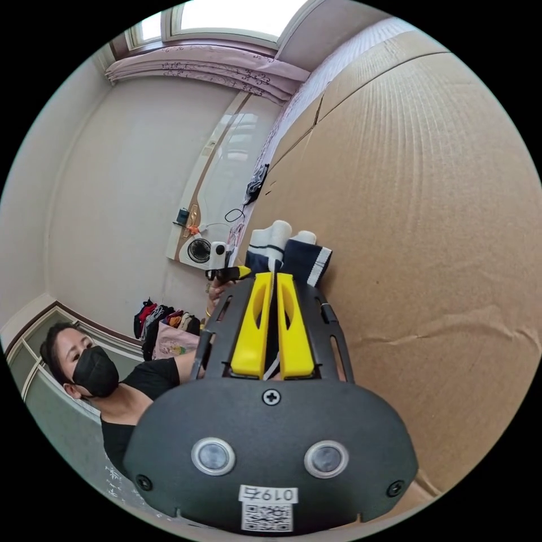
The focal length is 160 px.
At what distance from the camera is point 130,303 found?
202.2cm

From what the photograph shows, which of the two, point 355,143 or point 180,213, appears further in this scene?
point 180,213

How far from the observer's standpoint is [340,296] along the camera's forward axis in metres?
0.22

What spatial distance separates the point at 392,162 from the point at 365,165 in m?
0.06

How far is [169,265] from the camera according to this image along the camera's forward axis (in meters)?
2.10

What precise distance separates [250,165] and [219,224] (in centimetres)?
94.4

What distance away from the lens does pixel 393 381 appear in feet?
0.35

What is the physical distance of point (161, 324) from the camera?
1.78m

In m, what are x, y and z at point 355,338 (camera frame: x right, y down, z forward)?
(0.106, 0.079, 0.171)

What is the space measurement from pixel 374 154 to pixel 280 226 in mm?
229

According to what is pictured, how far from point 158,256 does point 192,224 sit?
0.75 meters

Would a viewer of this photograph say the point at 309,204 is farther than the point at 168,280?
No

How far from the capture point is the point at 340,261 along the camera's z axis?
235mm

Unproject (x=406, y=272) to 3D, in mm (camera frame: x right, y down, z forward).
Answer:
(144, -3, 132)

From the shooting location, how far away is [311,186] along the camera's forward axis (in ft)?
1.29

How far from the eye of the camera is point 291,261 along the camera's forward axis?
0.27 meters

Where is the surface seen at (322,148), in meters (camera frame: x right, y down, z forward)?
(0.161, -0.396, 0.386)

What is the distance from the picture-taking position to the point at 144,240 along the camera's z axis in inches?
74.52

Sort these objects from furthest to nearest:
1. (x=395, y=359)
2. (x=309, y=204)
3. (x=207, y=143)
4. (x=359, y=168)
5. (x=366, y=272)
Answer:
(x=207, y=143) → (x=309, y=204) → (x=359, y=168) → (x=366, y=272) → (x=395, y=359)

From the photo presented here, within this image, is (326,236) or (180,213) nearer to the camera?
(326,236)

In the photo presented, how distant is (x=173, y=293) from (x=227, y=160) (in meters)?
2.13

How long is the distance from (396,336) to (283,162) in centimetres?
99.4

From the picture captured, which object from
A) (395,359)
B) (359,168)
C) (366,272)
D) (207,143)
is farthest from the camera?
(207,143)
